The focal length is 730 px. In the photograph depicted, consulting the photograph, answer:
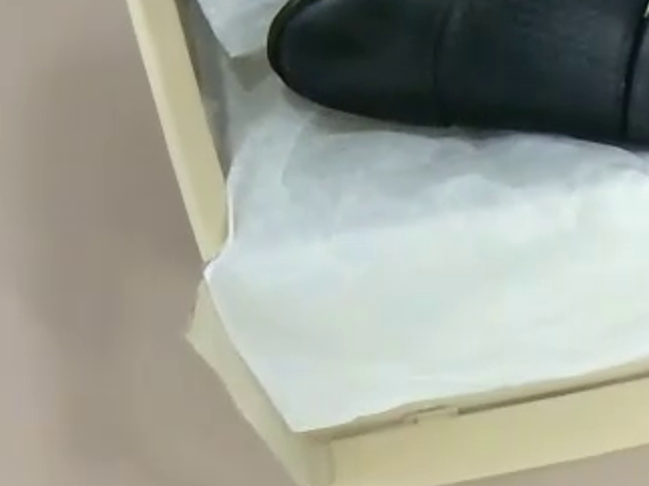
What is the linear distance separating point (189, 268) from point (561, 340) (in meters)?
0.21

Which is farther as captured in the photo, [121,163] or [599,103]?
[121,163]

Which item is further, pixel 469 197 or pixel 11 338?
pixel 11 338

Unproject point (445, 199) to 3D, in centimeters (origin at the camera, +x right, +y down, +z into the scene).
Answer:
(4.6, -1.7, 27.6)

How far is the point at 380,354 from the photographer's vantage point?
345 mm

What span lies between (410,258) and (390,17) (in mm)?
97

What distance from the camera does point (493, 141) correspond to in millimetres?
300

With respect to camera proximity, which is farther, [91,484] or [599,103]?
[91,484]

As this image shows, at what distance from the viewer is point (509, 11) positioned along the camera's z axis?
0.27 m

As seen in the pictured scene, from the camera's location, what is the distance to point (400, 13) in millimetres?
278

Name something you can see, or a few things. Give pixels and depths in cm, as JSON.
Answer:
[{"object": "shoe", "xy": [565, 37], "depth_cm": 27.3}]

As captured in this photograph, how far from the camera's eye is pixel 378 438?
450 mm

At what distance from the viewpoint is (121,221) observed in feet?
1.34

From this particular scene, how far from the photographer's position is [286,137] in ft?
1.01

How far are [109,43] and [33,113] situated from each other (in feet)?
0.20

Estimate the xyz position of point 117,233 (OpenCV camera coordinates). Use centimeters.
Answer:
(-11.9, -0.7, 41.1)

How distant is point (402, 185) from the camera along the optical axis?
10.96 inches

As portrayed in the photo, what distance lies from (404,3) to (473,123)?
2.33 inches
